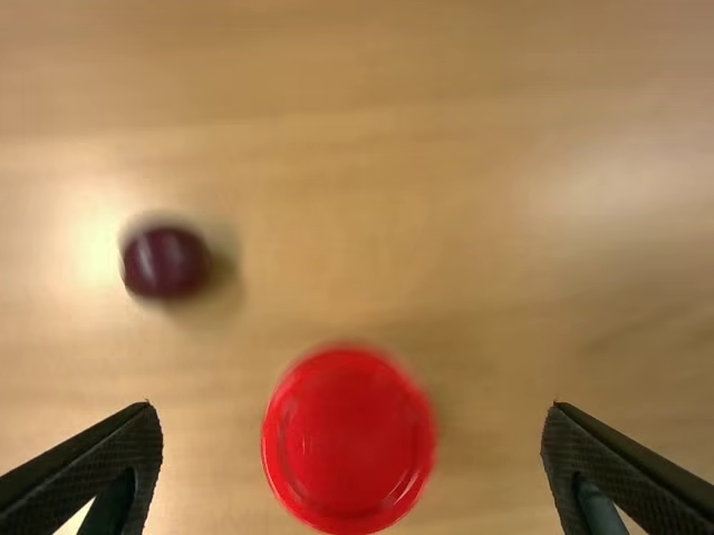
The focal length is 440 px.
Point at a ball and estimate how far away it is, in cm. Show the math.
Location: (164, 261)
Edge pixels: (123, 264), (209, 264)
Apparent span = 209 − 123 = 86 px
True span ≈ 4.8 cm
Depth = focal length × true span ÷ apparent span = 440 × 4.8 ÷ 86 = 24.6 cm
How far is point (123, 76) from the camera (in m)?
0.341
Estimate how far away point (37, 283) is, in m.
0.289
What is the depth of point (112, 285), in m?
0.289
